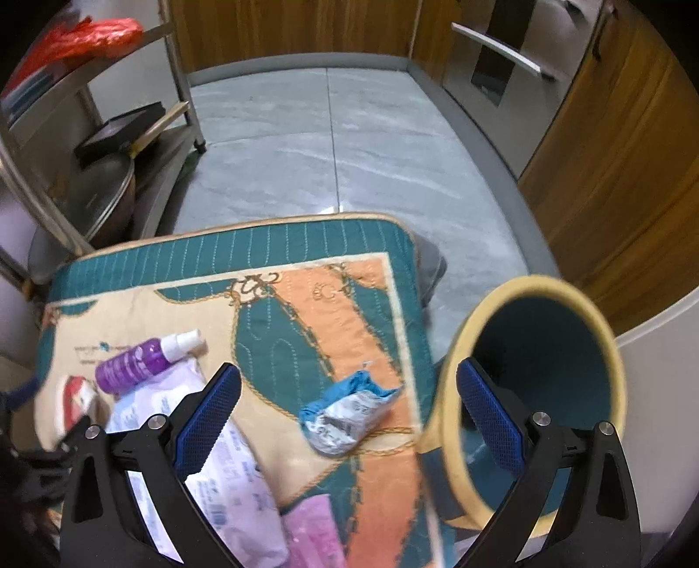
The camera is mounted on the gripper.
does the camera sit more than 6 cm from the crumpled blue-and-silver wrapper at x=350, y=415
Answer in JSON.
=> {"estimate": true}
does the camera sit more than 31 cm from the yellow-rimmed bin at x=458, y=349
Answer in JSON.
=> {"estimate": false}
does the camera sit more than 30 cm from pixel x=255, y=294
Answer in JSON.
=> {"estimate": false}
